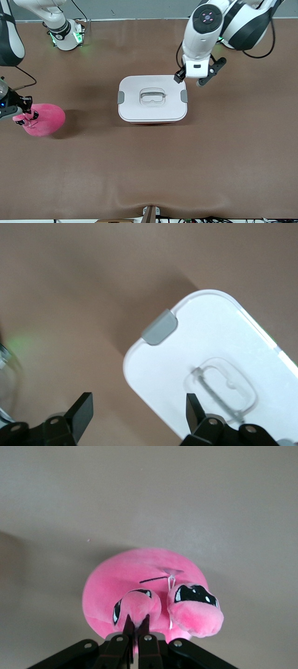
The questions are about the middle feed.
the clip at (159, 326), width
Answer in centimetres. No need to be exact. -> Close to 4cm.
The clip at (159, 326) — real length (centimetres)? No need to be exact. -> That's around 7cm.
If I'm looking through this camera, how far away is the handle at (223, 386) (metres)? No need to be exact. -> The handle at (223, 386) sits about 0.32m away.
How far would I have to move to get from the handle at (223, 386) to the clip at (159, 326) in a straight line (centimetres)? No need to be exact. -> Roughly 16cm in a straight line.
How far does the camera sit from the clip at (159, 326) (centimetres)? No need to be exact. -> I'd estimate 30cm.
